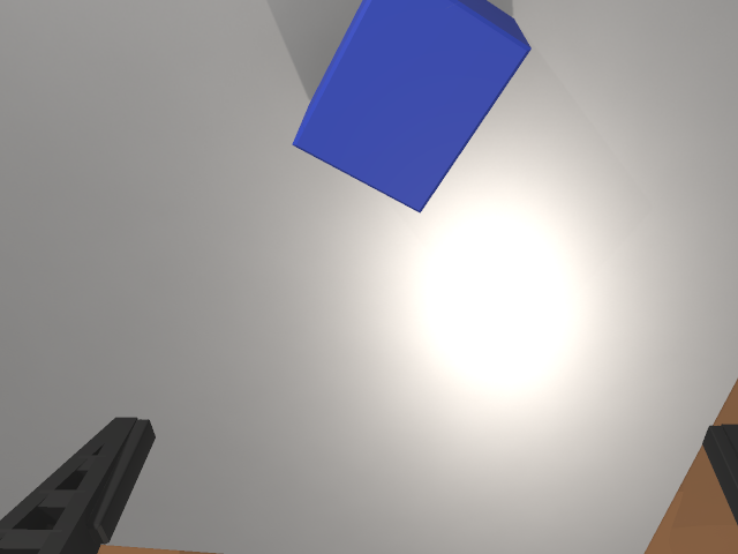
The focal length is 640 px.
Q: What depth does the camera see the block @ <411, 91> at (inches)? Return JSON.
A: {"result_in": 6.4}
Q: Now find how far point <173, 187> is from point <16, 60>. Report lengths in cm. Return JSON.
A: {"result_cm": 5.7}
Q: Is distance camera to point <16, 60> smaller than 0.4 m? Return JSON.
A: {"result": true}
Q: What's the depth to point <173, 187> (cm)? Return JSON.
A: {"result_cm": 22.3}
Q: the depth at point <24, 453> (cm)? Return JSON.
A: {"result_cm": 30.2}
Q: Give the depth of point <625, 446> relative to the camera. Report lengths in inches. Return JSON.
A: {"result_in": 11.0}
